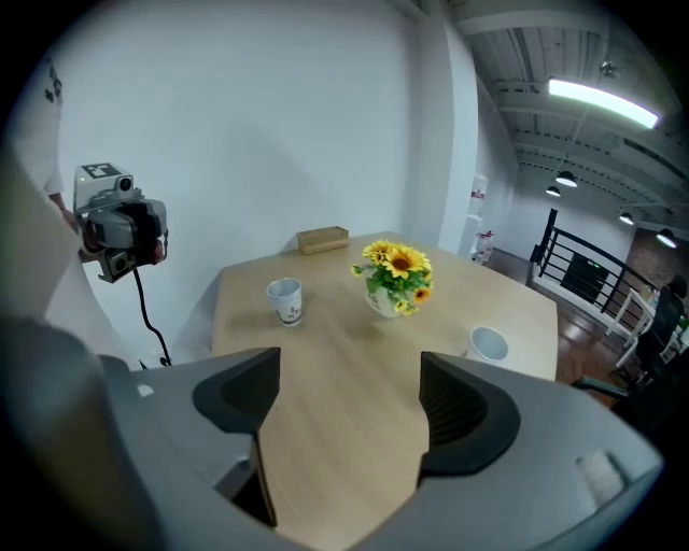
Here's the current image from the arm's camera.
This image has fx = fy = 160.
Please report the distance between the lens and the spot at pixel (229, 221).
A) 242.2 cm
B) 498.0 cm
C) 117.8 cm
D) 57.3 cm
D)
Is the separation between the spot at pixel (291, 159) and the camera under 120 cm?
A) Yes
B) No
A)
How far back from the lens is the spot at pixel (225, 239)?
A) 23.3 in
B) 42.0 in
A)
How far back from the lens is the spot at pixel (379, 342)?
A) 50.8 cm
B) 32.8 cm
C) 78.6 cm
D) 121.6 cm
B)
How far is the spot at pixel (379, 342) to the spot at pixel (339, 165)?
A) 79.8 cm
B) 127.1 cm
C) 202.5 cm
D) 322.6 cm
A)
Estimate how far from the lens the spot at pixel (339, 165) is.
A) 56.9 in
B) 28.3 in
B)
